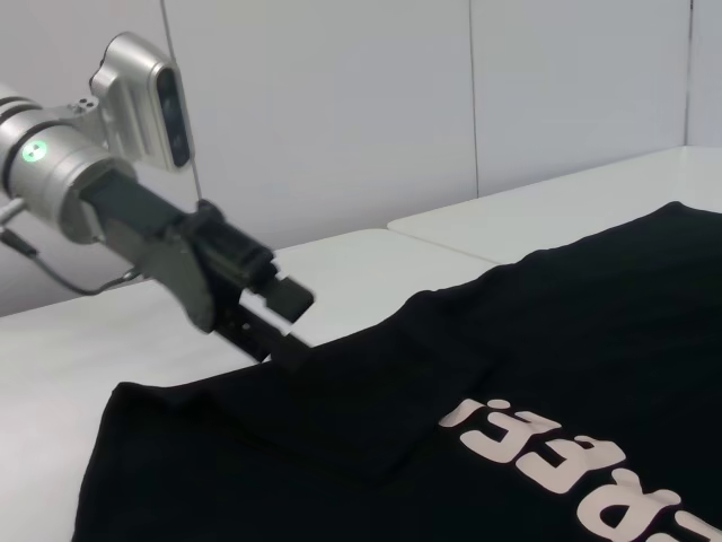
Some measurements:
1. The spot at (x=607, y=129) and the pale wall @ (x=372, y=102): distance (meters)? Round it. Just the number.
0.40
2. The spot at (x=670, y=461) and the spot at (x=205, y=190): distance (meters)? Round it. Just the number.
0.62
3. The spot at (x=661, y=313) and the spot at (x=605, y=270): distance (meters)? Round it. Just the number.
0.11
4. The spot at (x=288, y=246) and the spot at (x=70, y=489): distance (meters)? Round it. Just the number.
0.53
5. Say the depth of the pale wall @ (x=372, y=102). Measure in meters. Round it. Just the number.
0.88
6. Estimate how far from the lens the spot at (x=670, y=461) is. Measure in meters. Round it. Just the number.
0.35
7. How much greater is the camera distance to the spot at (x=205, y=190) than to the spot at (x=70, y=489) (meters)? Round it. Just the number.
0.44
8. distance from camera to the spot at (x=288, y=246) (meters)? Round it. Just the number.
0.89
